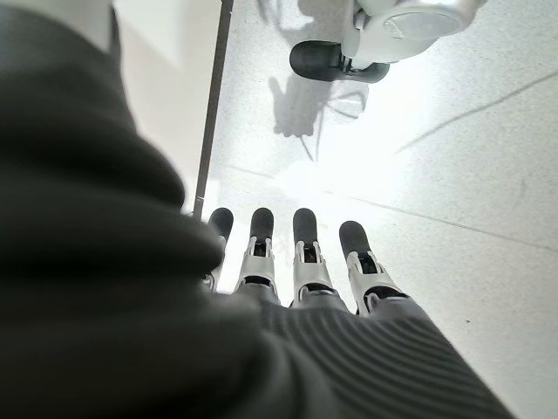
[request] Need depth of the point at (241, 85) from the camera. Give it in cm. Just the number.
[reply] 55.4
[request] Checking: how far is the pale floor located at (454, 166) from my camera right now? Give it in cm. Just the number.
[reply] 49.7
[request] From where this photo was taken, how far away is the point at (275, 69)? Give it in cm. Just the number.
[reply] 53.3
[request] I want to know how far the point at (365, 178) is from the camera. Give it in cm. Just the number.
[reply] 54.0
